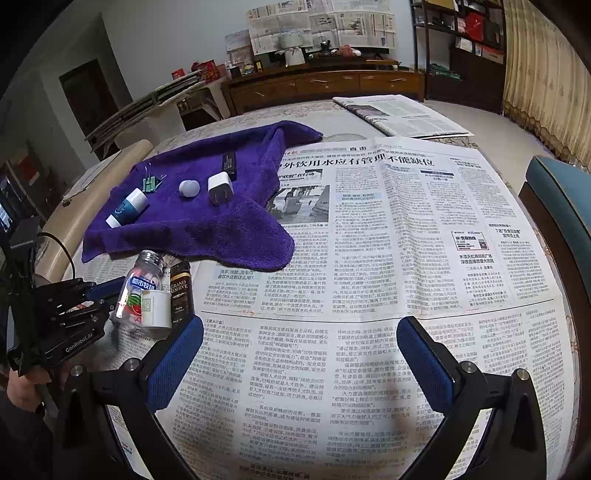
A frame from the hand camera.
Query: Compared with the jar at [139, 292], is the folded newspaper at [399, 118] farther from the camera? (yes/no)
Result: Yes
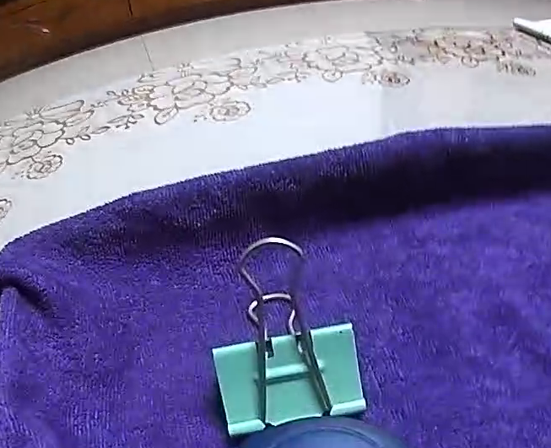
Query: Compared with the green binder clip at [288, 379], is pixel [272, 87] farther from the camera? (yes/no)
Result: Yes
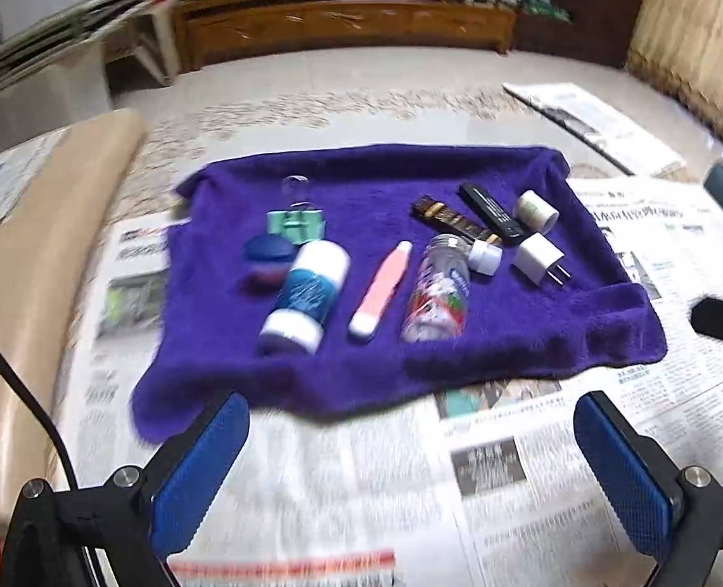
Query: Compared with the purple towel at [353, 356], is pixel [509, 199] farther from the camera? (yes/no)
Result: Yes
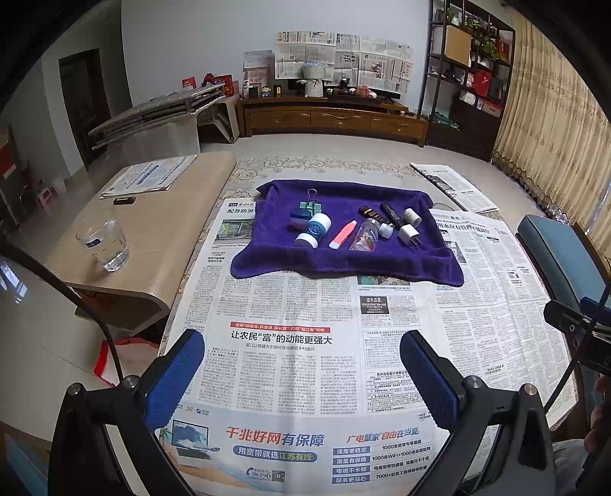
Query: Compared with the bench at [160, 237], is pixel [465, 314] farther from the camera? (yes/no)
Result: No
